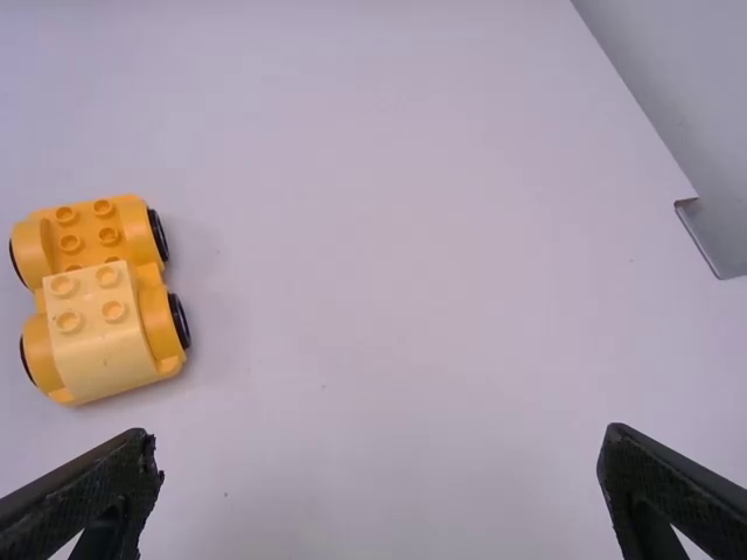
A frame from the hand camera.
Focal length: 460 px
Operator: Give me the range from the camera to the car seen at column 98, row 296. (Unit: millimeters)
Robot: roughly 182 millimeters
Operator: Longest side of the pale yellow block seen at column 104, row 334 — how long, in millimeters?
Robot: roughly 52 millimeters
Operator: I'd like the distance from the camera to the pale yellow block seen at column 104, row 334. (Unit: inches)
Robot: roughly 7.0 inches
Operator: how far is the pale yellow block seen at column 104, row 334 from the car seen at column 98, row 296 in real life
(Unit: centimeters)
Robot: roughly 1.6 centimeters
